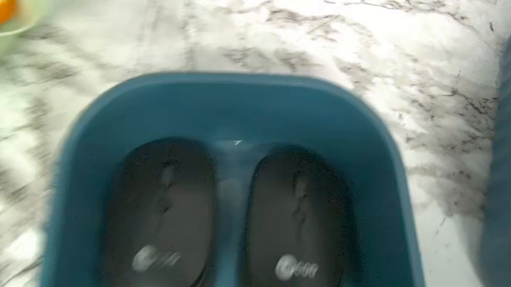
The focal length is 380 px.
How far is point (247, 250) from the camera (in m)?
0.20
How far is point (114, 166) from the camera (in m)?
0.20
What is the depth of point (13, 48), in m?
0.26
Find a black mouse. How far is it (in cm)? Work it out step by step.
Pixel: (159, 226)
Opposite edges: (105, 231), (213, 235)
Size in pixels = √((213 - 105)² + (235 - 231)²) = 108 px
Real size ≈ 5.3 cm
Depth = focal length · real size / size in pixels = 380 · 5.3 / 108 = 18.6 cm
